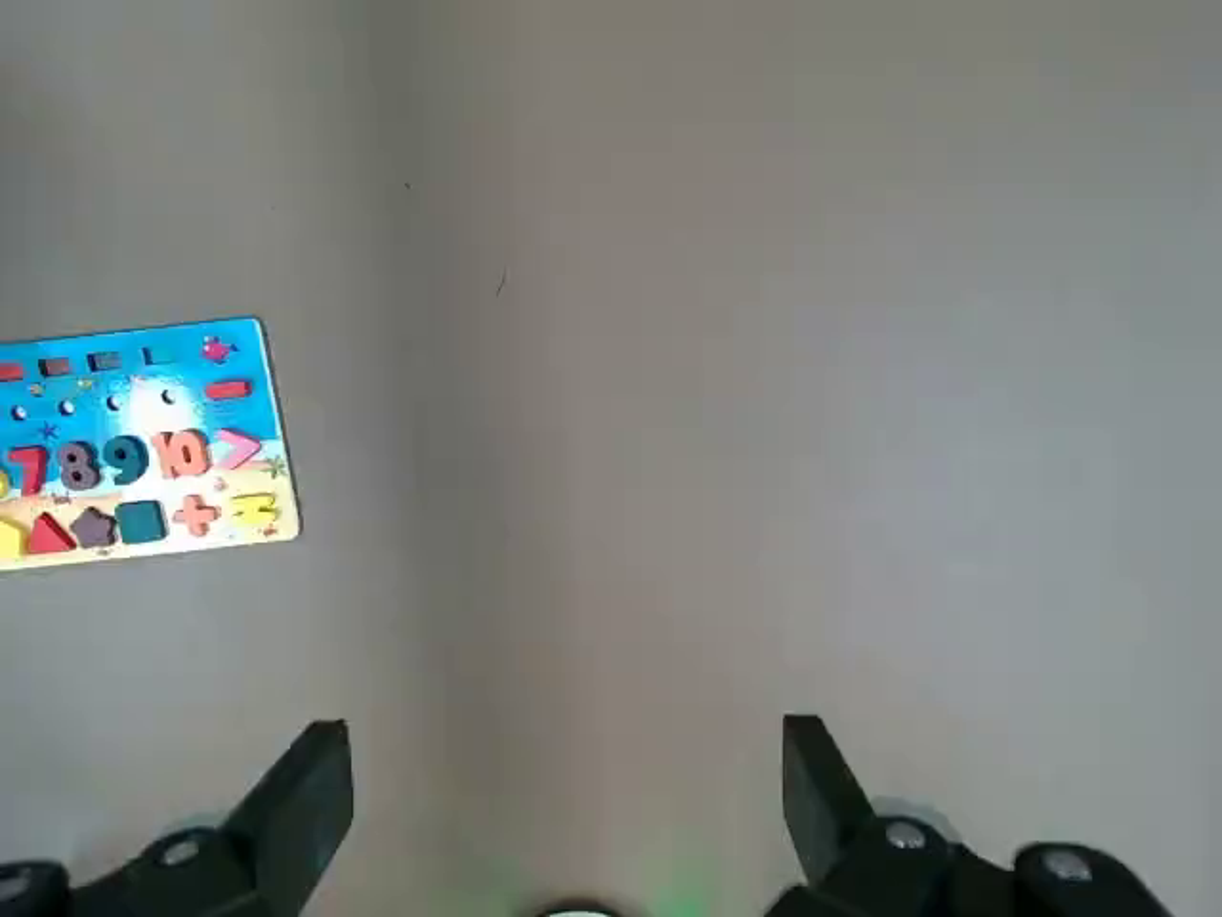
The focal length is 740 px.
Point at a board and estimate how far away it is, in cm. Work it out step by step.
Pixel: (142, 438)
Endpoints: (127, 332), (151, 552)
Apparent span = sqrt((151 - 127)^2 + (552 - 332)^2) = 221 px
Real span ≈ 17.8 cm
Distance = focal length * real span / apparent span = 740 * 17.8 / 221 = 59.6 cm
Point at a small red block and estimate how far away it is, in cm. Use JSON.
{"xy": [48, 539], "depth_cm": 60.0}
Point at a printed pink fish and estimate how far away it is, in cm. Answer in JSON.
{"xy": [218, 352], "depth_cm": 57.2}
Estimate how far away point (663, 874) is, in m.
0.662
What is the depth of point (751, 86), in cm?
53.6
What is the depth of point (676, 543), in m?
0.603
